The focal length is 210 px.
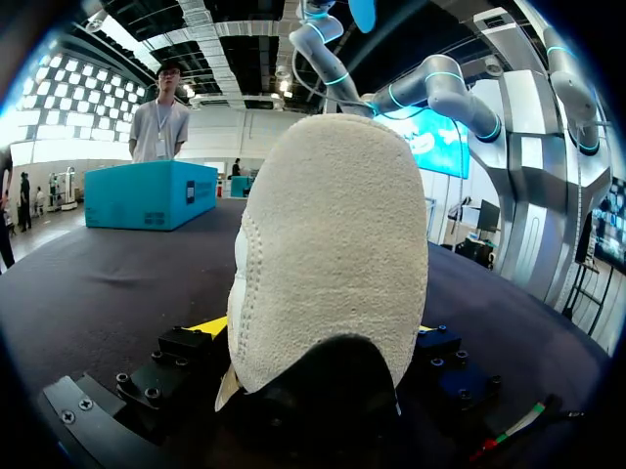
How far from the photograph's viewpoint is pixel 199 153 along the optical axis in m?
5.589

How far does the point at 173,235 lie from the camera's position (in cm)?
31.9

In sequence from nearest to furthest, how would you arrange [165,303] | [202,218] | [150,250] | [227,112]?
1. [165,303]
2. [150,250]
3. [202,218]
4. [227,112]

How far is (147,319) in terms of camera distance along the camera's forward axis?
11.8 cm

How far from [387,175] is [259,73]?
6.036 meters

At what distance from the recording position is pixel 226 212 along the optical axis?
589 mm

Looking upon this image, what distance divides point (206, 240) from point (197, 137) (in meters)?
7.081

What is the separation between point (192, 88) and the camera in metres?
4.202

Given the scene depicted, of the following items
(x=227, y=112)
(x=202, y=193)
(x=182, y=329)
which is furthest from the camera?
(x=227, y=112)

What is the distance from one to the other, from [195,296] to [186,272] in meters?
0.056

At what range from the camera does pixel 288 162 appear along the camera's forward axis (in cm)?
6.1

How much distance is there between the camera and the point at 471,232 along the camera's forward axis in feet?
6.995

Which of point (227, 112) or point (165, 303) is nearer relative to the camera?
point (165, 303)

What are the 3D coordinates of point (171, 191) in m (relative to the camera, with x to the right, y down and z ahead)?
(-0.268, -0.091, 0.324)

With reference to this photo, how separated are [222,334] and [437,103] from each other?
1.993ft

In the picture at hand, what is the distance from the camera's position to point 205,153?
565.5 centimetres

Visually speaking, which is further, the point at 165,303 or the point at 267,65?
the point at 267,65

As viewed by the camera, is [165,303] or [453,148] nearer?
[165,303]

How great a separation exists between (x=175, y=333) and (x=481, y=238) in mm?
3018

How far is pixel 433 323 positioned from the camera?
0.524ft

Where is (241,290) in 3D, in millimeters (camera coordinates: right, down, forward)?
(-22, 16, 60)

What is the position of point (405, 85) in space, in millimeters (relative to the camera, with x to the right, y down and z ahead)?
(280, -458, 441)

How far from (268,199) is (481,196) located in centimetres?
320.6
